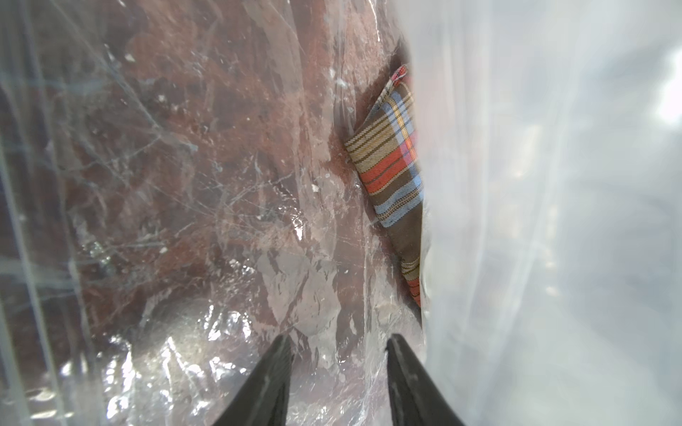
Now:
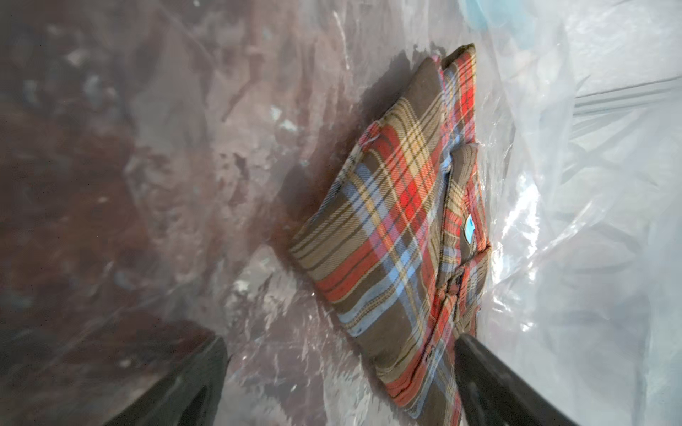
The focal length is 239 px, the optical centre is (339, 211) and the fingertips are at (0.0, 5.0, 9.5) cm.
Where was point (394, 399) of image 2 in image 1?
[415, 299]
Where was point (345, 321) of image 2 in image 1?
[380, 212]
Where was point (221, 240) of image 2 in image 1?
[303, 155]
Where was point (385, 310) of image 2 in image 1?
[410, 209]
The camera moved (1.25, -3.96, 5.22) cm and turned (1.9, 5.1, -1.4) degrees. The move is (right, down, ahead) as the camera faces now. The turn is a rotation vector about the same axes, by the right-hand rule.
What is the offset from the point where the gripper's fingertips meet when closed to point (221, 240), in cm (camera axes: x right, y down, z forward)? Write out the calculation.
Match in image 1: (303, 155)
Lens distortion: small, but non-square pixels can throw off triangulation
Depth ≈ 9.6 cm
Right of the camera = (x - centre x) × depth / focal length = (221 - 339) × 9.6 / 239 = -4.7 cm
Down from the camera = (y - centre y) × depth / focal length = (240 - 211) × 9.6 / 239 = 1.2 cm
Offset = (right, down, depth) - fingertips = (-4.7, 1.2, 9.6) - (0.0, 5.0, 9.5) = (-4.7, -3.8, 0.1) cm
If I closed now, would that point be between the fingertips? no
